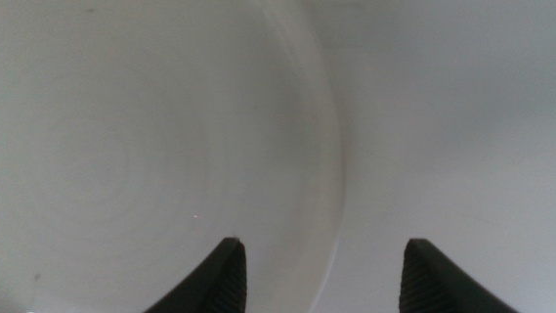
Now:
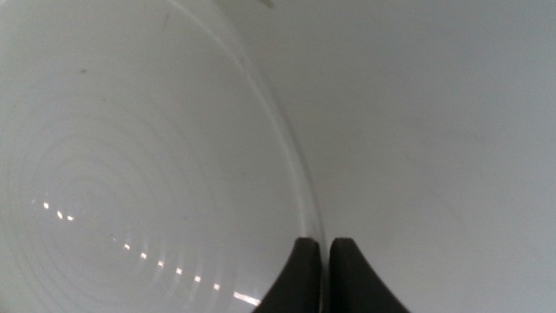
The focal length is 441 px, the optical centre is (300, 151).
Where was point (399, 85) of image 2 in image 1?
out of view
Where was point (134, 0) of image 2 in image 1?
out of view
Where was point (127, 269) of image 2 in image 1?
out of view
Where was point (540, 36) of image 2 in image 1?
out of view
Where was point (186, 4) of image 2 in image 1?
out of view
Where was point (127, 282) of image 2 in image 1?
out of view
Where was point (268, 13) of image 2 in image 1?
out of view
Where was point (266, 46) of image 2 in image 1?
out of view
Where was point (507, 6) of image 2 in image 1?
out of view
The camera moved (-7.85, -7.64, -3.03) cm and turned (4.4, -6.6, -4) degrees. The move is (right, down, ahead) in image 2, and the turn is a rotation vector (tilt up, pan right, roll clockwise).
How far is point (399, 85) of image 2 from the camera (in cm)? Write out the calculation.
Same point in image 1: out of view, so can't triangulate
Depth by eye ≈ 19.1 cm
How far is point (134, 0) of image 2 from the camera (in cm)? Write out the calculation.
Same point in image 1: out of view, so can't triangulate
Depth by eye ≈ 13.9 cm
